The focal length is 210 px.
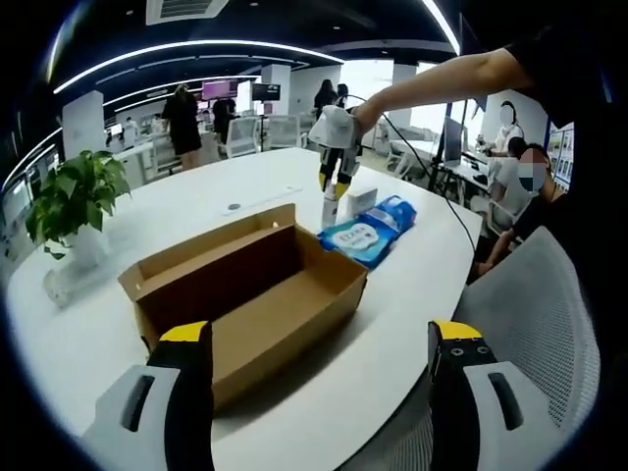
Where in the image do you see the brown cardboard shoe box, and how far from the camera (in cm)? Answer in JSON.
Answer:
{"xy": [245, 294], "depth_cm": 31.6}

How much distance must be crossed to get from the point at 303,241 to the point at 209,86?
136.52 inches

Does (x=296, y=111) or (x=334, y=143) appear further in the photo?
(x=296, y=111)

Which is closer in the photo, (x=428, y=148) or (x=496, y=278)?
(x=496, y=278)

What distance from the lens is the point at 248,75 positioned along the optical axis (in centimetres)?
527.6

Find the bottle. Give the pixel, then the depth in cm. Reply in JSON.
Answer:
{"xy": [330, 208], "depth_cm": 46.9}

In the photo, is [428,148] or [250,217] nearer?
[250,217]

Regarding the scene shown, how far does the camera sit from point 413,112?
4.089 meters

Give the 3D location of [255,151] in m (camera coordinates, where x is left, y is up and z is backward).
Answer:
(0.921, 1.142, -2.627)

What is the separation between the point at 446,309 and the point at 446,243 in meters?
0.232

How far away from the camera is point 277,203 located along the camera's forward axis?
0.602 metres

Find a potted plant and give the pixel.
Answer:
(74,196)

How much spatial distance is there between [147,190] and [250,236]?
2.315 feet

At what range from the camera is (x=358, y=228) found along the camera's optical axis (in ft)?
1.508

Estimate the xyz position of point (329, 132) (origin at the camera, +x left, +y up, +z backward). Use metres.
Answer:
(-0.012, 0.169, -0.320)

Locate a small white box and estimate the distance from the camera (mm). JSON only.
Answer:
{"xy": [361, 199], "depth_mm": 552}

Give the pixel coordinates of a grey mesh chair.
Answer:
(530, 324)

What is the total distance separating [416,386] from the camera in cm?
20.8

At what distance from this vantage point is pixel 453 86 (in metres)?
0.223

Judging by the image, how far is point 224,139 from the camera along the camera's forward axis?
7.714 feet

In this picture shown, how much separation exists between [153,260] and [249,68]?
738.0 centimetres

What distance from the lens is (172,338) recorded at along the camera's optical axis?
0.246 ft
